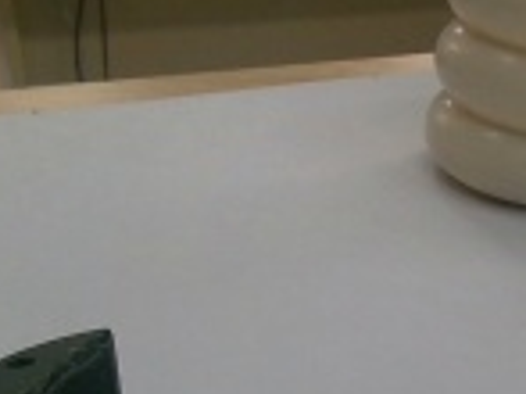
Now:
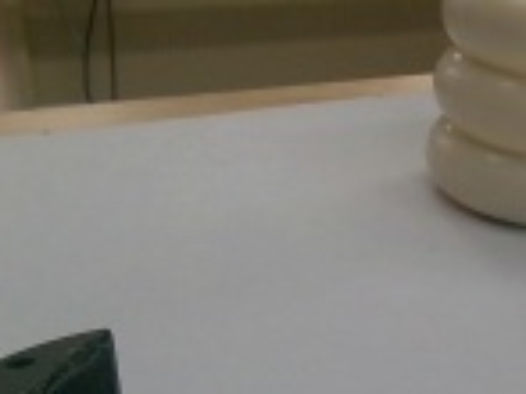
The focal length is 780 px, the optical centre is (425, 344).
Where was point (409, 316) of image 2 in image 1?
[409, 300]
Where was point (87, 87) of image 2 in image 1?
[79, 66]
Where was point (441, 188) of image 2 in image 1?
[442, 167]
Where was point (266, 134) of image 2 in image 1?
[261, 113]
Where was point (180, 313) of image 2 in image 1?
[175, 296]
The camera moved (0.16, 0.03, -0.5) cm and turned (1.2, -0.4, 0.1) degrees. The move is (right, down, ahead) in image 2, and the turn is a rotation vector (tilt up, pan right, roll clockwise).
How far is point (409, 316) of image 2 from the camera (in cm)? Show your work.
Match in image 1: (409, 300)
Lens distortion: small
Without the rotation = (409, 300) rotated by (-1.2, 0.4, -0.1) degrees = (414, 316)
Disparity in x = 414 − 409 = 5 px, too small to triangulate
Depth ≈ 27.8 cm
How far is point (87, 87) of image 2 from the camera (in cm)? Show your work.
Match in image 1: (79, 66)
Lens distortion: small
Without the rotation = (79, 66) rotated by (-1.2, 0.4, -0.1) degrees = (87, 86)
Disparity in y = 86 − 87 = -1 px, too small to triangulate
Depth ≈ 147.3 cm
